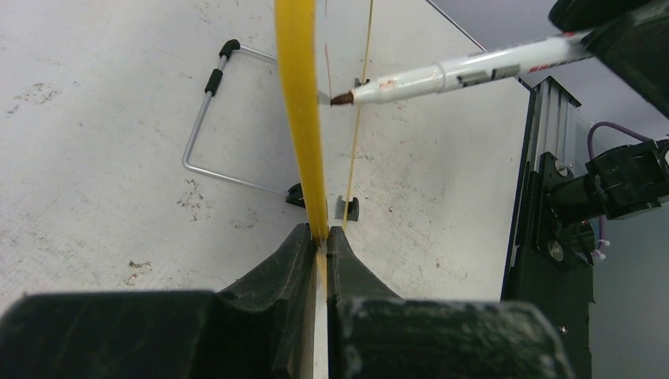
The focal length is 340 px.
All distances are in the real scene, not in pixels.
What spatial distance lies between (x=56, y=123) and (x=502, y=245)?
19.30 inches

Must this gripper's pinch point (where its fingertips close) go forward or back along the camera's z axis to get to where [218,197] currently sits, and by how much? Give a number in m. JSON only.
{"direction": "forward", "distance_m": 0.152}

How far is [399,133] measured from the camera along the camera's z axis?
433 mm

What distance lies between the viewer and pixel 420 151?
438mm

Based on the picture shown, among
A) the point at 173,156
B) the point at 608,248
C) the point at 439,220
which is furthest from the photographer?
the point at 608,248

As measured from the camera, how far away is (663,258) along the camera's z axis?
62.7cm

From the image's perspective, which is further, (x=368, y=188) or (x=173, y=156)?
(x=368, y=188)

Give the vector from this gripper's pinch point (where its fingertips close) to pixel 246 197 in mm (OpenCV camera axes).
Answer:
(-74, -14, 163)

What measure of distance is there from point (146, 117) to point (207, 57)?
0.310 ft

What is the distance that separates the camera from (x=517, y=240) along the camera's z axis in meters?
0.461

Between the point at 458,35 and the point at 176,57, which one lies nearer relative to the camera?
the point at 176,57

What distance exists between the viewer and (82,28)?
301 millimetres

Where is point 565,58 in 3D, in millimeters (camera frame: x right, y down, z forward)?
(76, -45, 111)

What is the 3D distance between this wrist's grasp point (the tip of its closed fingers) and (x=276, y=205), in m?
0.180

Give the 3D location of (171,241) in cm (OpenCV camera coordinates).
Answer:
(-12.9, 3.8, 27.1)

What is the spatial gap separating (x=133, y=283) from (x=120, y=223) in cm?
4.7

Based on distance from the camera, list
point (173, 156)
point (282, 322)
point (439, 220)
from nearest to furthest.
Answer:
point (282, 322) < point (173, 156) < point (439, 220)

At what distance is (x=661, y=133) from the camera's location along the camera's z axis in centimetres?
66.3

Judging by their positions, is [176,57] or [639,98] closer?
[176,57]

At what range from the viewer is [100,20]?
1.020ft

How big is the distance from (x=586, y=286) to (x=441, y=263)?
269 millimetres

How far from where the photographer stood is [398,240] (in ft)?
1.219

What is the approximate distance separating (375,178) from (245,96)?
165 mm

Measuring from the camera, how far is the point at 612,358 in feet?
1.504

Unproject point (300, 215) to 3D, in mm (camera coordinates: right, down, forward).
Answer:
(-31, 21, 330)

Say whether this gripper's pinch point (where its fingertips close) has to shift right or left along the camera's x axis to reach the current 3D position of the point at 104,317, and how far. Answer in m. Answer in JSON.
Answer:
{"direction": "left", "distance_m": 0.017}

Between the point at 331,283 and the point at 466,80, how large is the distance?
7.3 cm
